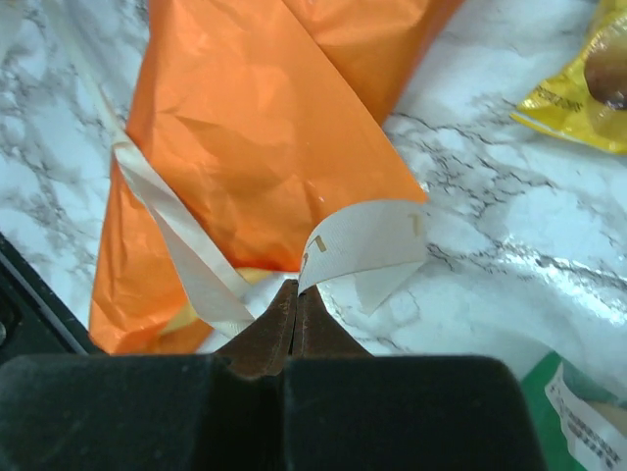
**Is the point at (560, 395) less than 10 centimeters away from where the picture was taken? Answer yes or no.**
no

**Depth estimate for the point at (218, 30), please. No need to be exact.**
roughly 24 centimeters

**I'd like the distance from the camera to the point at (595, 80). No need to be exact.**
roughly 22 centimeters

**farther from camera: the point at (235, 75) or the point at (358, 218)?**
the point at (235, 75)

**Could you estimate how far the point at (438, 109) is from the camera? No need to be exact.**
roughly 28 centimeters

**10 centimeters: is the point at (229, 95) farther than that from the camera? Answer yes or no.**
yes

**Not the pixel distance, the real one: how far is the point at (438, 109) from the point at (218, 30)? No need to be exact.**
roughly 16 centimeters

